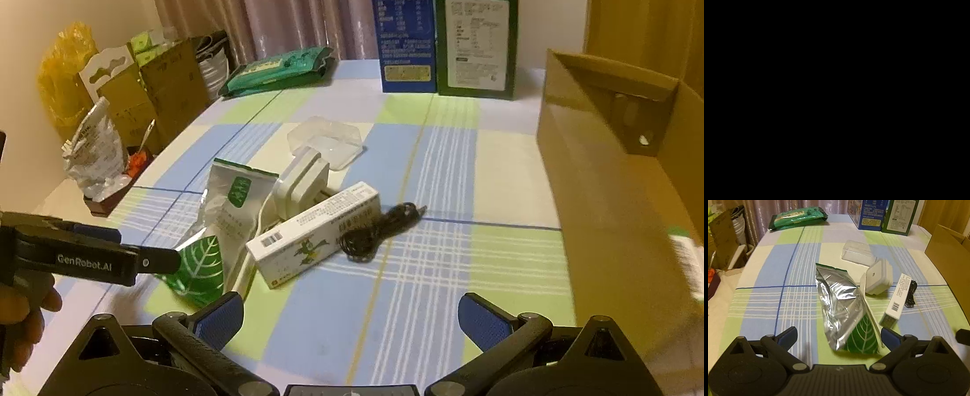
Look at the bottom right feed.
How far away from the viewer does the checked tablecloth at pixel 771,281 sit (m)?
approx. 0.271 metres
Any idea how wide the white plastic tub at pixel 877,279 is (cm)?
approx. 7.5 centimetres
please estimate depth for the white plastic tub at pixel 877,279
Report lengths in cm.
approx. 23.8 centimetres
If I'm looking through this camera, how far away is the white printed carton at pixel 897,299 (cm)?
approx. 21.9 centimetres
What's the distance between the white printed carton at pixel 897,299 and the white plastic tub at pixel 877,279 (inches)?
approx. 2.0 inches
